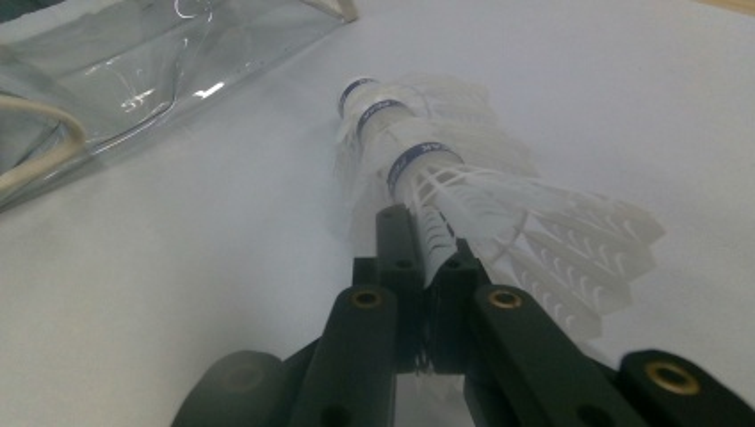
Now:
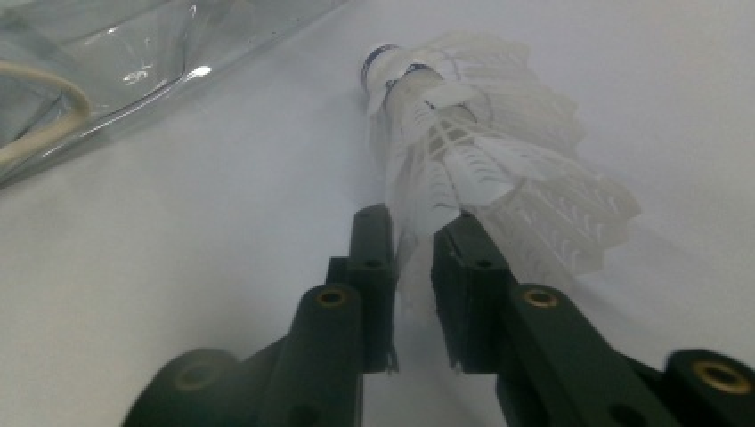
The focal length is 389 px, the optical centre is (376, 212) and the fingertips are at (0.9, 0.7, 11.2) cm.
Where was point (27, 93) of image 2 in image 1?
[28, 122]
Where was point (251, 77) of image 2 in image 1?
[238, 105]
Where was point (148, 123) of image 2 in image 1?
[140, 150]
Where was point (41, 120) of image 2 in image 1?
[40, 147]
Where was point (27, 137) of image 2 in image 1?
[27, 164]
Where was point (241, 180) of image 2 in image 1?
[225, 204]
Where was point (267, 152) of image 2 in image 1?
[251, 177]
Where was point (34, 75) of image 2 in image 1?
[33, 107]
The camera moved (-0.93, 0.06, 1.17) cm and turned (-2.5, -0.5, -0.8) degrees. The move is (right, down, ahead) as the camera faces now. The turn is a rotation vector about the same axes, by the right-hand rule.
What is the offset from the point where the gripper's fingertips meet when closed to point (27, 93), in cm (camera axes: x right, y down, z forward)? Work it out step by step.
Match in image 1: (28, 122)
Lens distortion: small
Corrected for the turn = (28, 122) rotated by (2.5, 0.5, 0.8) degrees = (32, 100)
Parallax in y = 100 - 93 = 7 px, too small to triangulate
Depth: about 22.1 cm
Right of the camera: about -20.1 cm
Down from the camera: about -6.9 cm
From the fingertips = (right, down, depth) - fingertips = (-20.1, -6.9, 22.1) - (0.9, 0.7, 11.2) = (-21.0, -7.6, 10.9) cm
Between the fingers? no
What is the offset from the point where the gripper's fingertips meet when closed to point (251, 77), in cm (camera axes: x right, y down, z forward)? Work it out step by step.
Match in image 1: (238, 105)
Lens distortion: small
Corrected for the turn = (238, 105) rotated by (2.5, 0.5, 0.8) degrees = (242, 85)
Parallax in x = 242 - 251 = -9 px, too small to triangulate
Depth: about 21.0 cm
Right of the camera = (x - centre x) * depth / focal length = (251 - 376) * 21.0 / 389 = -6.7 cm
Down from the camera = (y - centre y) * depth / focal length = (77 - 212) * 21.0 / 389 = -7.3 cm
From the fingertips = (right, down, depth) - fingertips = (-6.7, -7.3, 21.0) - (0.9, 0.7, 11.2) = (-7.6, -8.0, 9.8) cm
Between the fingers? no
